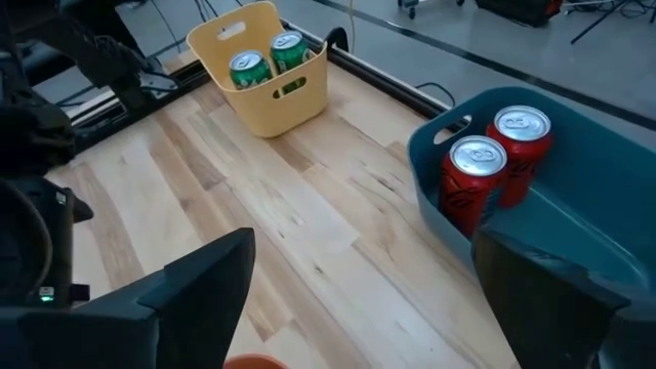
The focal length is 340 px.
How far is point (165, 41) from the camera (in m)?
2.62
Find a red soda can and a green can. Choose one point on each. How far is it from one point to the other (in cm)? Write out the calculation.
Red soda can: pixel (475, 160), depth ≈ 34.2 cm
Green can: pixel (249, 66), depth ≈ 51.5 cm
Gap in the image plane ≈ 31.8 cm
Depth gap = 51.5 − 34.2 = 17.3 cm
Distance = √(gap in the image plane² + depth gap²) = √(31.8² + 17.3²) = 36.2 cm
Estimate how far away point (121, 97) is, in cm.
67.0
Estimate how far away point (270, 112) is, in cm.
53.8
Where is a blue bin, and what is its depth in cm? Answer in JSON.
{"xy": [584, 216], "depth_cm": 40.4}
